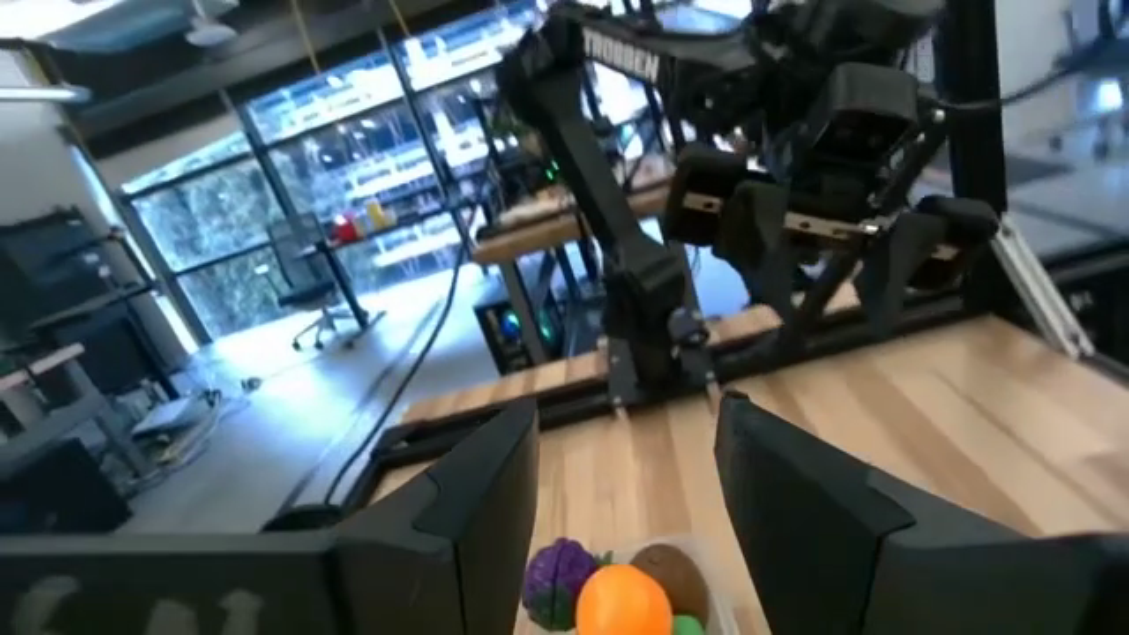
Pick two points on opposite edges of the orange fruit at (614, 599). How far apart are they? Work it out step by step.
True size ≈ 4.9 cm
Endpoints: (579, 599), (667, 599)
Size in the image = 667 - 579 = 88 px
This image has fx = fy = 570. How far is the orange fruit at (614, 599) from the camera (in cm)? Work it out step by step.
Distance from the camera = focal length × true size / size in the image = 570 × 4.9 / 88 = 31.7 cm
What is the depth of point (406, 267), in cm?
447.1
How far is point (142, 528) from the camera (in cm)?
271.3
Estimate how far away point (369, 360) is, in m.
3.888
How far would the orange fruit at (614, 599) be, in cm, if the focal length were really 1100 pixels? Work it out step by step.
Distance from the camera = focal length × true size / size in the image = 1100 × 4.9 / 88 = 61.2 cm
